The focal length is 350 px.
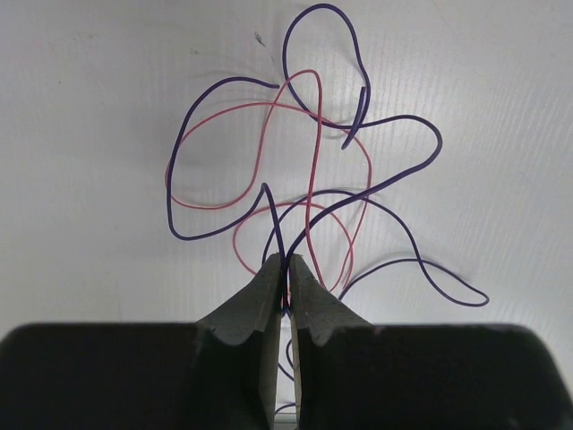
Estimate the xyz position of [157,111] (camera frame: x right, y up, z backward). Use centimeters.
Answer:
(-7.0, 5.8, -18.7)

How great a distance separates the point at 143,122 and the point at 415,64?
0.149 m

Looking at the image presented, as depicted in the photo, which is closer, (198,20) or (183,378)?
(183,378)

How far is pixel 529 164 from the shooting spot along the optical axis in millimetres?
210

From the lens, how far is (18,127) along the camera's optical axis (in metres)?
0.187

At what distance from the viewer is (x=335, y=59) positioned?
18.2 centimetres

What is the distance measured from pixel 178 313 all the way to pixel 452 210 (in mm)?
193

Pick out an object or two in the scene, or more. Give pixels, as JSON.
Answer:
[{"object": "pink-red cable", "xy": [316, 152]}, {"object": "purple cable", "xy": [395, 117]}]

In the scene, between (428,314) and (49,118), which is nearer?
(49,118)

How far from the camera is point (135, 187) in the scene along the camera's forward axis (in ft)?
0.667

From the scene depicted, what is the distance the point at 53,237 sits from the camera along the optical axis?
0.699 feet

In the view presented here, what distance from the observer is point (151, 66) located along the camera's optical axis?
17.8 cm

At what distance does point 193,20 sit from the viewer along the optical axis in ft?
0.562

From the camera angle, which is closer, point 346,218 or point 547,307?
point 346,218

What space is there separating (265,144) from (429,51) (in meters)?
0.099

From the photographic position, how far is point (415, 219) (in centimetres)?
22.1

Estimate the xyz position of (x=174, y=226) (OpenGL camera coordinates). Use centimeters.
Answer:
(-7.0, -0.3, -21.4)

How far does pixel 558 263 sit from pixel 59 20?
0.331 meters
